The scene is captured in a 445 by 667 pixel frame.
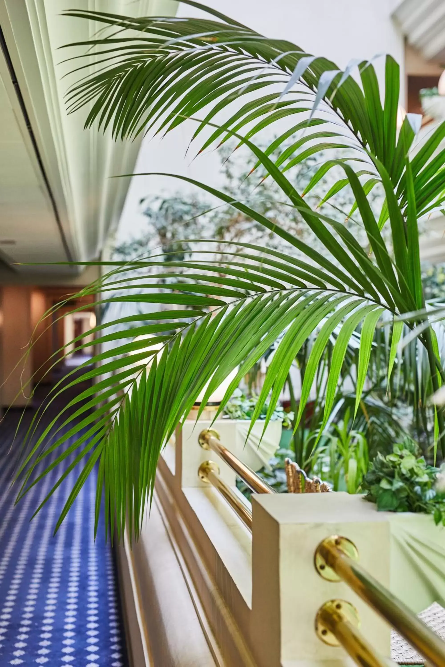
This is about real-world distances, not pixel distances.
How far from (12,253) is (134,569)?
285 inches

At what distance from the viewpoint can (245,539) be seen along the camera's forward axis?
63.4 inches

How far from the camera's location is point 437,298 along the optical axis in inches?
122

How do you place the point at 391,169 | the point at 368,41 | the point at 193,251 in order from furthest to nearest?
the point at 368,41, the point at 391,169, the point at 193,251

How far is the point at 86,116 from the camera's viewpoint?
12.1 ft

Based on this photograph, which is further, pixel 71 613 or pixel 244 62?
pixel 71 613

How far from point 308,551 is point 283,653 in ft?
0.47

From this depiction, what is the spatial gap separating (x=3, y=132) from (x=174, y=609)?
2.99m

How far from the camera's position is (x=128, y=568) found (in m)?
2.73

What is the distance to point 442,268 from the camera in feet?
23.1

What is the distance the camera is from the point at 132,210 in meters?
7.77

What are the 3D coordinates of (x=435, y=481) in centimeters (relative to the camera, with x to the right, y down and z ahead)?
(45, 32, 136)

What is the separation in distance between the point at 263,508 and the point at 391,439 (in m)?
2.67

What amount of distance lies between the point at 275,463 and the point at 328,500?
2777 millimetres

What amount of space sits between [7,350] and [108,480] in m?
12.8

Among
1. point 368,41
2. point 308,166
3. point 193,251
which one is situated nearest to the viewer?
point 193,251

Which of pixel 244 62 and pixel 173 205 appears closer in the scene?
pixel 244 62

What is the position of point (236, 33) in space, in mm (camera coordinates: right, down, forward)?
(20, -444, 945)

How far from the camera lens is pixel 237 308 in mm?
1009

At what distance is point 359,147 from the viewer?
1086 millimetres

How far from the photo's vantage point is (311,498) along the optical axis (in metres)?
1.03

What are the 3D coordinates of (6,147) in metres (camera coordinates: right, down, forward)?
(-1.33, -1.15, 3.95)

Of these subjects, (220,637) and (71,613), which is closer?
(220,637)
